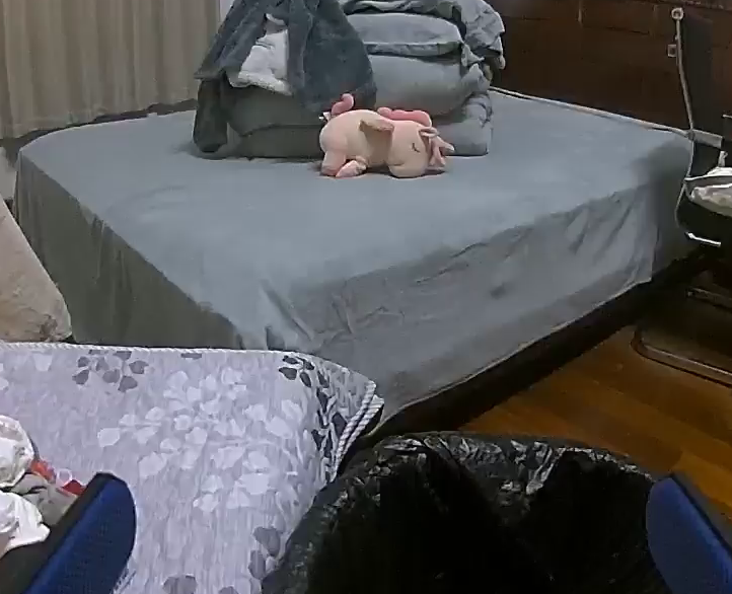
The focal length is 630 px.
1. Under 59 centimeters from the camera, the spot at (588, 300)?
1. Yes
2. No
2
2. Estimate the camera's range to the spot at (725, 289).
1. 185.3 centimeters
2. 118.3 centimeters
1
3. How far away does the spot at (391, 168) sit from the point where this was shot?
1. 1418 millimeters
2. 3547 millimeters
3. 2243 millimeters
1
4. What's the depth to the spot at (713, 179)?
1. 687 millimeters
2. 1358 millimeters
2
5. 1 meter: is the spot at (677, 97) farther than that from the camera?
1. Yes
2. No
1
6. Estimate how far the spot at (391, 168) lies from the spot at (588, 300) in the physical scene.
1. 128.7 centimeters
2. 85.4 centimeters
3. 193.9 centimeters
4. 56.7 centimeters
4
